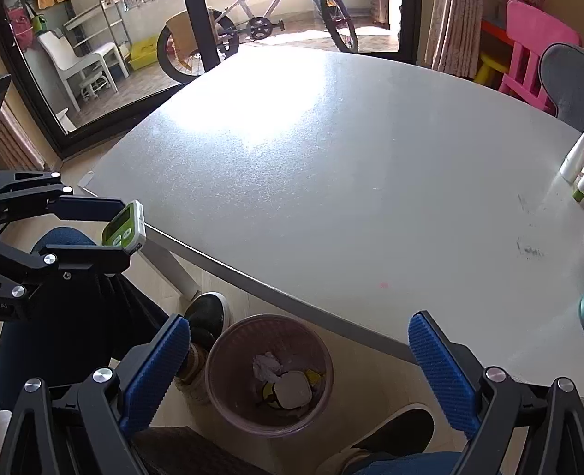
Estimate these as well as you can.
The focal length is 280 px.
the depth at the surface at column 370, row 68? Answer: roughly 18.5 inches
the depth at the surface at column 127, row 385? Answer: roughly 2.6 inches
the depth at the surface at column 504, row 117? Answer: roughly 14.0 inches
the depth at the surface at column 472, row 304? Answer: roughly 8.0 inches
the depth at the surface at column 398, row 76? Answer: roughly 17.4 inches
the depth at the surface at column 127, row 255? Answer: roughly 5.6 inches
